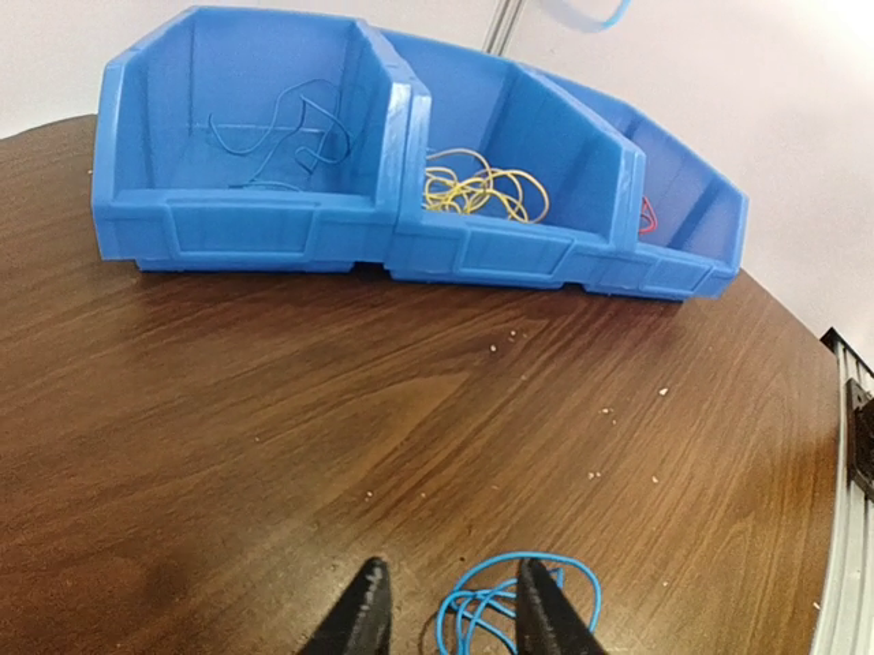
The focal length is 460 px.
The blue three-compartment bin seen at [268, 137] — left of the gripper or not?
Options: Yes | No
Yes
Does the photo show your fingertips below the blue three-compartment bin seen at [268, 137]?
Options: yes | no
yes
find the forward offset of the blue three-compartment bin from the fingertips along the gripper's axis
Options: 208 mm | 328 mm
328 mm
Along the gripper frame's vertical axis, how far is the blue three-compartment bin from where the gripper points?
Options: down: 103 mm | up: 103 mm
up: 103 mm
